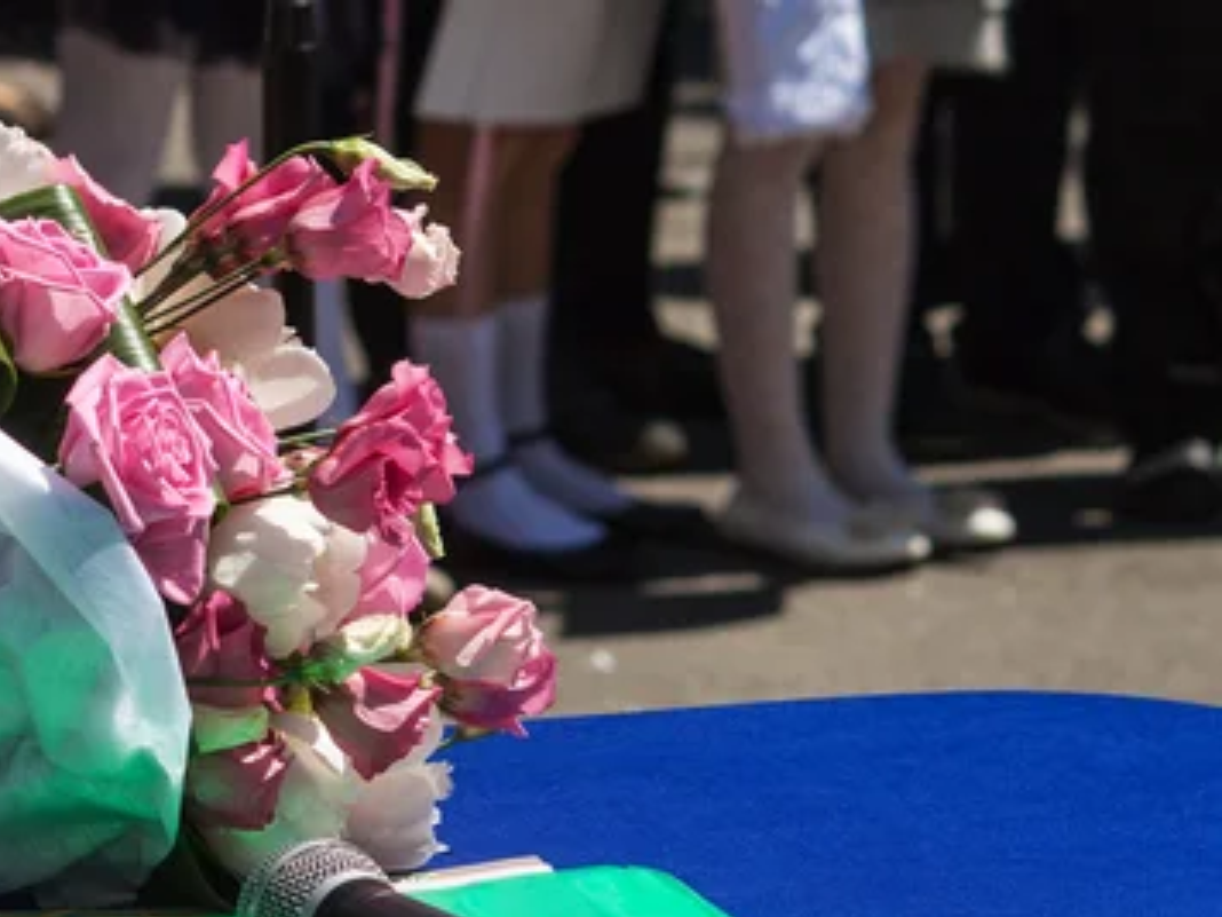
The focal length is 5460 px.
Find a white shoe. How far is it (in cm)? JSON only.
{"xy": [822, 537], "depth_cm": 384.5}
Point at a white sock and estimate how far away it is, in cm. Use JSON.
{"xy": [489, 444], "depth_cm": 372.0}
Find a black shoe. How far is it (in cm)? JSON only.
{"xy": [540, 561], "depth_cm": 376.7}
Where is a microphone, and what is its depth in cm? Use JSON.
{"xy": [379, 915], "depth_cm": 184.1}
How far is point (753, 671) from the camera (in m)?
3.572
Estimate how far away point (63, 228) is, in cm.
194.3
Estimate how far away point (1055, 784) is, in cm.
208.6
